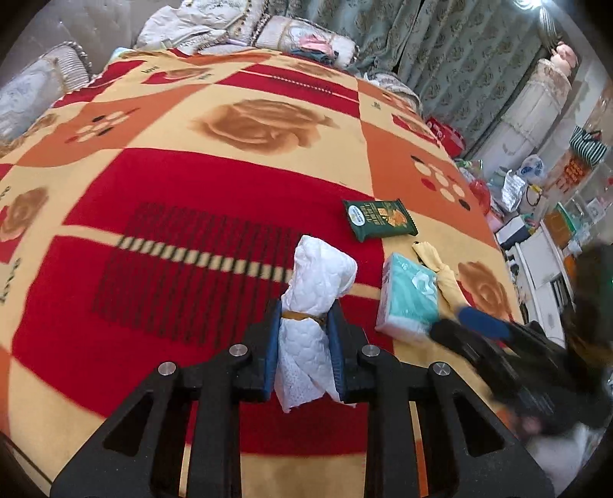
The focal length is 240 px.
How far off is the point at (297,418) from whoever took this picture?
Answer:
Depth: 12.2 cm.
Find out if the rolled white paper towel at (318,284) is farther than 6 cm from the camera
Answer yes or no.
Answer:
Yes.
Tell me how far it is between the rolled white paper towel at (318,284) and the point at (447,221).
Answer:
29.5 cm or so.
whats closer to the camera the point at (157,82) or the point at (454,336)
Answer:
The point at (454,336), by the look of it.
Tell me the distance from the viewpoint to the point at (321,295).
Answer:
The camera is 10.9 cm from the point at (321,295).
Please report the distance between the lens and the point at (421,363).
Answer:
Depth: 16.9 cm.
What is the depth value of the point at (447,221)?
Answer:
Somewhere near 30.8 cm.
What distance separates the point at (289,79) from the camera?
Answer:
It's about 47.2 cm away.
